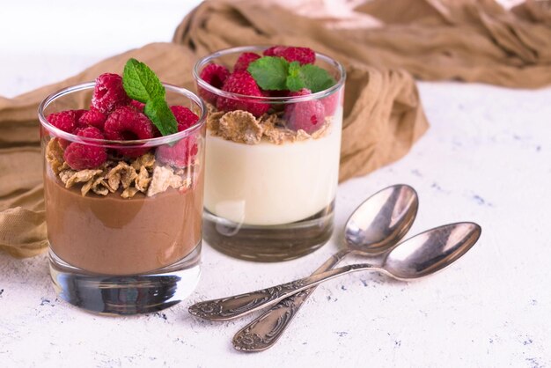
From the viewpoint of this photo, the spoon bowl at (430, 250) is 0.58 metres away.
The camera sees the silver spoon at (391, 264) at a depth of 0.58 metres.
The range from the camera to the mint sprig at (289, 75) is 0.56 metres.
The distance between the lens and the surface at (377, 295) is 0.56 metres.
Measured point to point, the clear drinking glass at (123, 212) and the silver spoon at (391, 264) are 0.13 metres apart.
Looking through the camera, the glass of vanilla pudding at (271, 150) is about 0.56 metres away.
